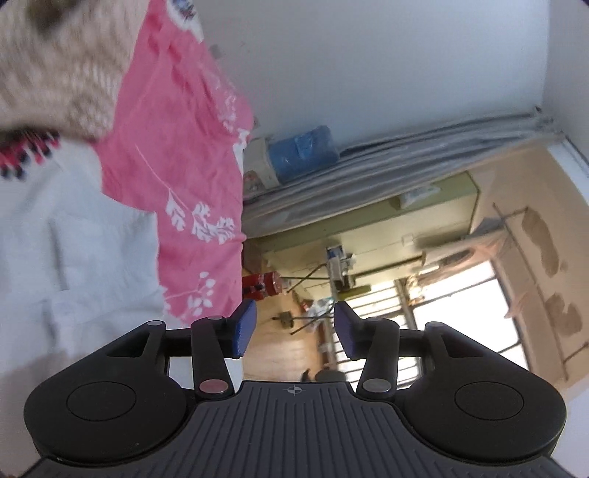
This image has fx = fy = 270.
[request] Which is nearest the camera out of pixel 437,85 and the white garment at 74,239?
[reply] white garment at 74,239
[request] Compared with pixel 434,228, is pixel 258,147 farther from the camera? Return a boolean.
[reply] False
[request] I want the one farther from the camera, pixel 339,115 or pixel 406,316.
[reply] pixel 406,316
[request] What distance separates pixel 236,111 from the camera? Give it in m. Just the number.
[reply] 0.63
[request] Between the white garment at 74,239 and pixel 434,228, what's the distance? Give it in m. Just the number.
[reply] 2.03
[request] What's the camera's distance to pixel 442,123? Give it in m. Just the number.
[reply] 1.41
